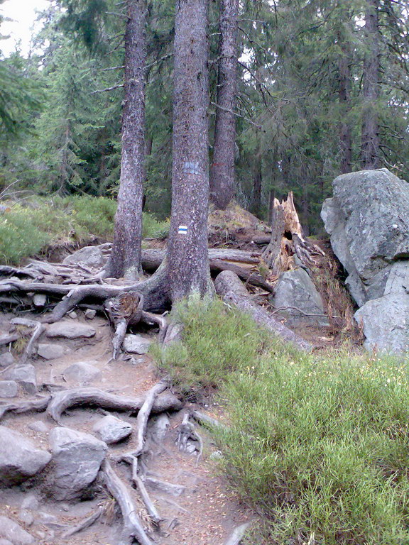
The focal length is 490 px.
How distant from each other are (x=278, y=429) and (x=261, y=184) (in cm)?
2000

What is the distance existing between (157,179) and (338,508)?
15726 millimetres

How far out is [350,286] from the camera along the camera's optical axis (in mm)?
10117

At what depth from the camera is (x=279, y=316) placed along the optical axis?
9.46m

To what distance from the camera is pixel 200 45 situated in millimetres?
8578

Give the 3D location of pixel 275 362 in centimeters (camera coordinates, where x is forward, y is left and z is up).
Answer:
(527, -77, -97)

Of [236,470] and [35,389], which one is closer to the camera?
[236,470]

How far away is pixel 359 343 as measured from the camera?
28.1ft

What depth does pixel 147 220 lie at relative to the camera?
16.3m

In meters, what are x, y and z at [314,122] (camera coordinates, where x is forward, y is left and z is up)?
(16.47, -3.74, 5.08)

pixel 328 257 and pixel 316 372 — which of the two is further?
pixel 328 257

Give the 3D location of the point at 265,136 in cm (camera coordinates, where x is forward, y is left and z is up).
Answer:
(1445, -182, 404)

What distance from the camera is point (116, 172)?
21.0 metres

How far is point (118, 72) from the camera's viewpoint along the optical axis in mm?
18812

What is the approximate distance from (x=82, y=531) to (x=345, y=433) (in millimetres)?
2365

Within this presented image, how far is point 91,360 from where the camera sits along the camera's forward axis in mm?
7242

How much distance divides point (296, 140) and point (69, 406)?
40.3ft

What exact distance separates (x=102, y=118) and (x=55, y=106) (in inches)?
86.9

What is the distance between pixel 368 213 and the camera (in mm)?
9844

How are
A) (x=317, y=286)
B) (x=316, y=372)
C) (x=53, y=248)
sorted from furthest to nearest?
(x=53, y=248), (x=317, y=286), (x=316, y=372)

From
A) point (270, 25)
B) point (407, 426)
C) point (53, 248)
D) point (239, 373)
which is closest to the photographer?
point (407, 426)

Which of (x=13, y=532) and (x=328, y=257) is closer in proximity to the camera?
(x=13, y=532)

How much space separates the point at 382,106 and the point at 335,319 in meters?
7.15
